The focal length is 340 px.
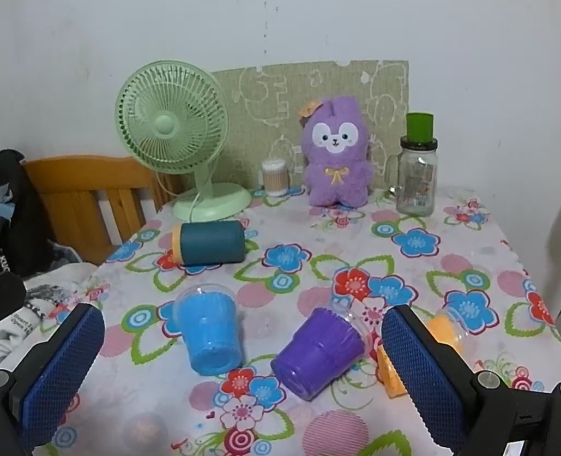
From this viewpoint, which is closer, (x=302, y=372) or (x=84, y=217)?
(x=302, y=372)

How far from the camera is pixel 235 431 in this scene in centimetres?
26.8

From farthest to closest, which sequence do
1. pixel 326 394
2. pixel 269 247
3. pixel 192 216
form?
pixel 192 216 > pixel 269 247 > pixel 326 394

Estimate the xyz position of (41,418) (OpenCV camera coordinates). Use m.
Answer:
(-0.057, 0.049, 0.058)

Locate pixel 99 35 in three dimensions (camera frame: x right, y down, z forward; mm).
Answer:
(-455, -498, 667)

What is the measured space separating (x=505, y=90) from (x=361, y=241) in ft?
1.593

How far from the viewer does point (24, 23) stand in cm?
66.2

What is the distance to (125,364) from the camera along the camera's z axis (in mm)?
340

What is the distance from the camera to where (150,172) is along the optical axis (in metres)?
0.789

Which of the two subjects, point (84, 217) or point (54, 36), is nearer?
point (54, 36)

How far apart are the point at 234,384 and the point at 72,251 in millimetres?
916

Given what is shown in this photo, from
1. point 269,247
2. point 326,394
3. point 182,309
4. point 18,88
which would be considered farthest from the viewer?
point 18,88

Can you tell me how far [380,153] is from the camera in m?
0.702

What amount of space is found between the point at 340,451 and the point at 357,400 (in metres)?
0.059

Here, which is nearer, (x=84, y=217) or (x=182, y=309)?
(x=182, y=309)

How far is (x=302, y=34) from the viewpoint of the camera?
614 mm

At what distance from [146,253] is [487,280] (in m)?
0.561

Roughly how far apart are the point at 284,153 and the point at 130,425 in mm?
624

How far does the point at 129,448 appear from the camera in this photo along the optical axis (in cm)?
24.3

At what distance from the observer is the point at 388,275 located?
45.8cm

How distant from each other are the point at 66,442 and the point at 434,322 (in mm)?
379

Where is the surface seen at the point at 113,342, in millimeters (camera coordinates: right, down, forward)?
(-209, 150, 374)

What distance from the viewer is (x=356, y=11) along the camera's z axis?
0.570m
